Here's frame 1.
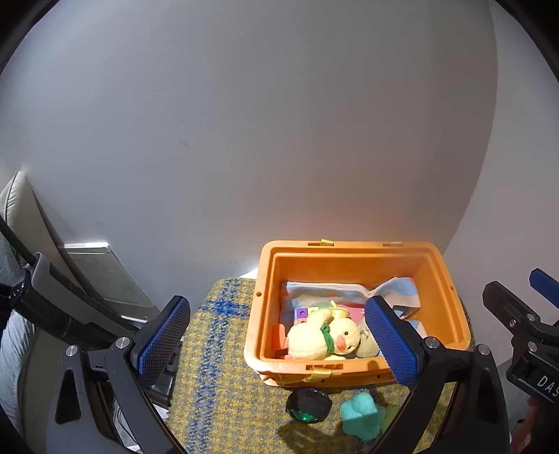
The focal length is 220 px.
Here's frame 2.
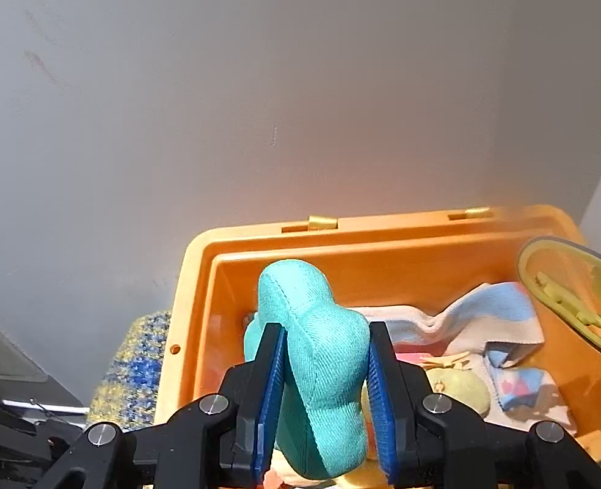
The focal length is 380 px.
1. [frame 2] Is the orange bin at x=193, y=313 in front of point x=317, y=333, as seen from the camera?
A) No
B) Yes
A
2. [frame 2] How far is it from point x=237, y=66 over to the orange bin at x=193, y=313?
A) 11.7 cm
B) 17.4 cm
B
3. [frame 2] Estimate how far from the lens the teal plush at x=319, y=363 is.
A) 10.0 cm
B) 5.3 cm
A
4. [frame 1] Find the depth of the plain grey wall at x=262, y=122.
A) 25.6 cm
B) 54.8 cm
A
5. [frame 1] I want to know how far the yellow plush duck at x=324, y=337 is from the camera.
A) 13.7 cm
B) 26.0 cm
B
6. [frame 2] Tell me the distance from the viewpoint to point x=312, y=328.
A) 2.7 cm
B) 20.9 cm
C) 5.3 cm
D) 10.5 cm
D
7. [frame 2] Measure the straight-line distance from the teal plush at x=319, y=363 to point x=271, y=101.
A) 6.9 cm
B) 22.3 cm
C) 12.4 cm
B
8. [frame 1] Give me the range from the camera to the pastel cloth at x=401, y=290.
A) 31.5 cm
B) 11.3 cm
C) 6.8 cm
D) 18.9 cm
A
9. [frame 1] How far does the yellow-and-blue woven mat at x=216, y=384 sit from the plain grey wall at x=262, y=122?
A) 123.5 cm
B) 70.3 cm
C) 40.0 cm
C
